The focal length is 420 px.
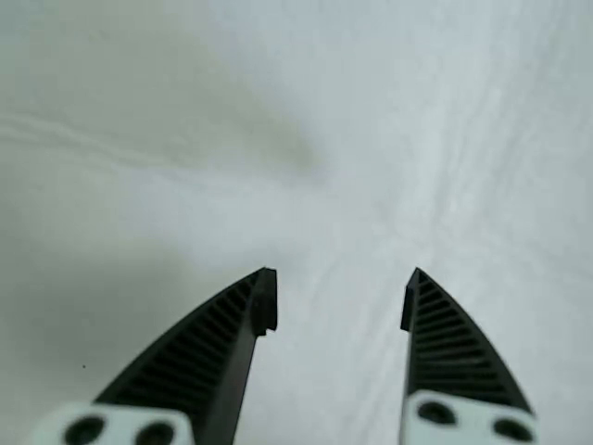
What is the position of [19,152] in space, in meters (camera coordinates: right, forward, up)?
(-0.111, 0.168, 0.028)

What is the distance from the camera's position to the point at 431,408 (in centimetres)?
7.7

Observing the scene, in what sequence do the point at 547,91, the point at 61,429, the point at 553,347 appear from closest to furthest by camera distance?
the point at 61,429
the point at 547,91
the point at 553,347

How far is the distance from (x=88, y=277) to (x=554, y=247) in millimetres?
193

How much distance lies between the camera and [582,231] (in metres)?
0.164

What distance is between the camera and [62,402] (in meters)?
0.201

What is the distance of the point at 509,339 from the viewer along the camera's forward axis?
178 millimetres

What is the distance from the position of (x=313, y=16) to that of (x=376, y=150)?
0.053m

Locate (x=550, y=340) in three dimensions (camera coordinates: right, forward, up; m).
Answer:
(0.107, 0.177, -0.050)

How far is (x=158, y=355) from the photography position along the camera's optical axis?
0.092m

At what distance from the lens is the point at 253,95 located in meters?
0.156

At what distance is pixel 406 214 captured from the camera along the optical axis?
0.543 feet

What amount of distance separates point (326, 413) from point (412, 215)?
0.327ft

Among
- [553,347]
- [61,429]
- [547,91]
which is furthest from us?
[553,347]

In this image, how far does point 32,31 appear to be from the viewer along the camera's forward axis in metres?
0.155

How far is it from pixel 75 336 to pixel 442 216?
0.168 meters

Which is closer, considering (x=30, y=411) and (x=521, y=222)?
(x=521, y=222)

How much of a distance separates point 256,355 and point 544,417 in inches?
5.19

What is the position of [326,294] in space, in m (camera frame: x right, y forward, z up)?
(0.013, 0.177, -0.030)

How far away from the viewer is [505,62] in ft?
0.486

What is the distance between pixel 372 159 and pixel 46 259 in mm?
143

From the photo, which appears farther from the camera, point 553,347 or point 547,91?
point 553,347

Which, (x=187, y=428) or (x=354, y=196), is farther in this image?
(x=354, y=196)
